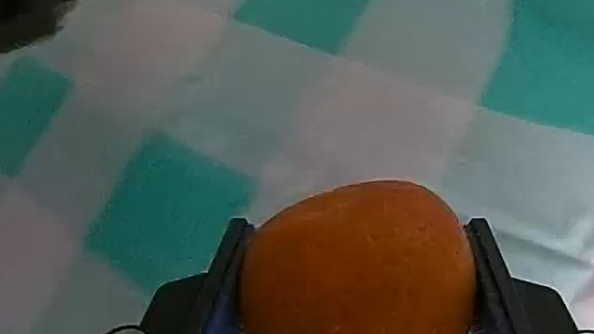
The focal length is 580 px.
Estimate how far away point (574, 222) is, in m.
0.169
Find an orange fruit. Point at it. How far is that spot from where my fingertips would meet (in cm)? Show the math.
Where the fingertips would meet: pixel (361, 254), depth ≈ 12.9 cm
Orange fruit: pixel (355, 285), depth ≈ 9.1 cm
Ahead = object depth - fingertip depth = 9.1 - 12.9 = -3.8 cm
Right of the fingertips ≈ -0.1 cm
Down from the fingertips ≈ -0.6 cm
Total distance = √(ahead² + right² + down²) = √((-3.8)² + (-0.1)² + (-0.6)²) = 3.8 cm
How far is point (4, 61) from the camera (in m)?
0.280
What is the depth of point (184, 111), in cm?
23.0
